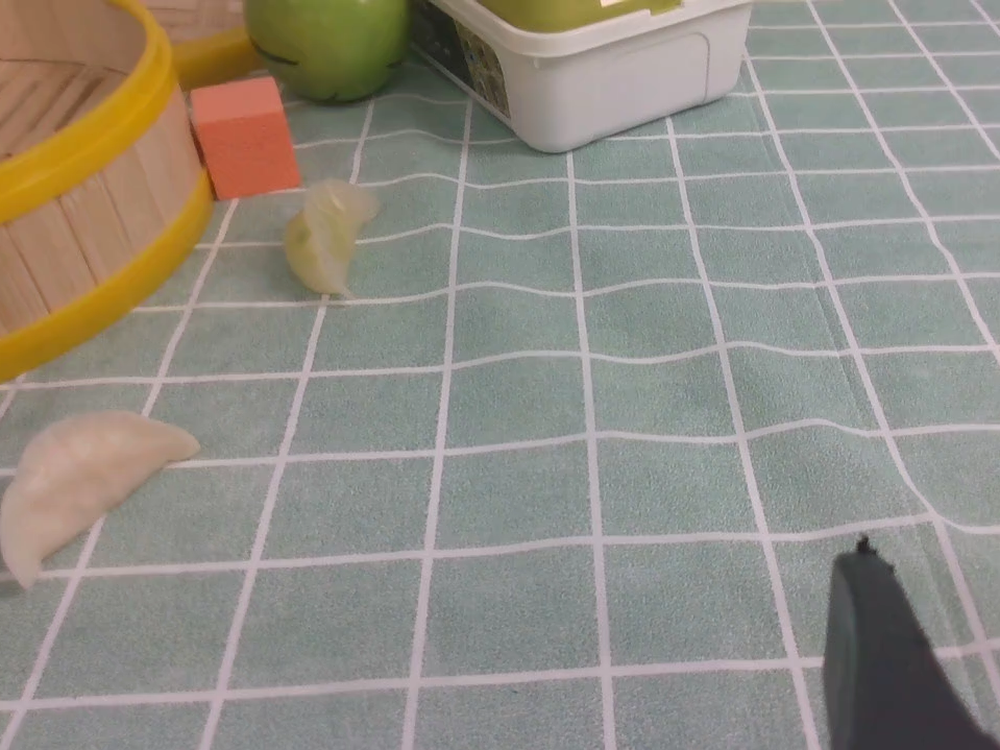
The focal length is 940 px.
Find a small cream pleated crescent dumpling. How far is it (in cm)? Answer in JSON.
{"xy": [97, 452], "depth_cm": 27.2}
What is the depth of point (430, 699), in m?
0.236
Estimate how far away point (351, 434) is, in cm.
30.3
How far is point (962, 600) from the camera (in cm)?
25.4
